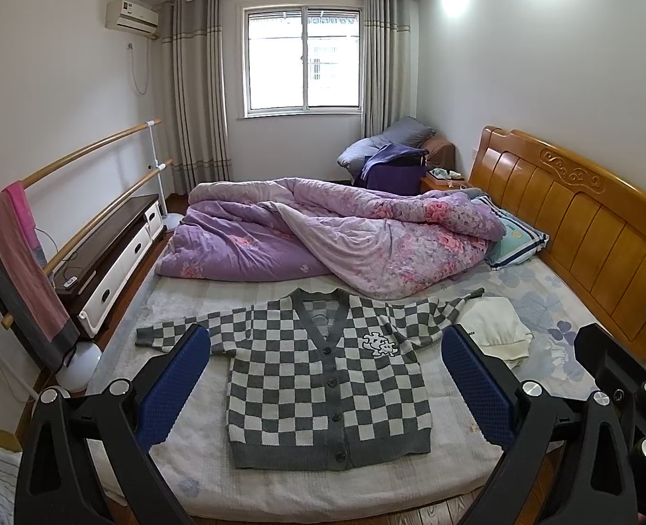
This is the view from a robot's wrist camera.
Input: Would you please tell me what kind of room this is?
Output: A bedroom
Input: Does the low cabinet near x=113, y=254 appear deeper in the image than the crumpled purple floral quilt near x=326, y=239?
Output: yes
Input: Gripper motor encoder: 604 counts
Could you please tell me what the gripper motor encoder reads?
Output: 604 counts
Input: Is the point at x=323, y=85 nearer the camera than the point at x=328, y=246, or is it the reverse?
Output: point at x=328, y=246
Input: Depth reading at the point at x=364, y=257 (meters)? Leave out the unit.
Output: 1.22
Input: Looking at this photo, what's the depth of the folded white garment near x=498, y=329 (meters)? Leave out the unit.
Output: 0.85
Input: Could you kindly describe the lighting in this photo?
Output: The room is brightly lit, and the window looks overexposed.
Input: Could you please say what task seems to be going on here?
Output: The robot seems to be about to fold or handle a checkered cardigan laid out flat.
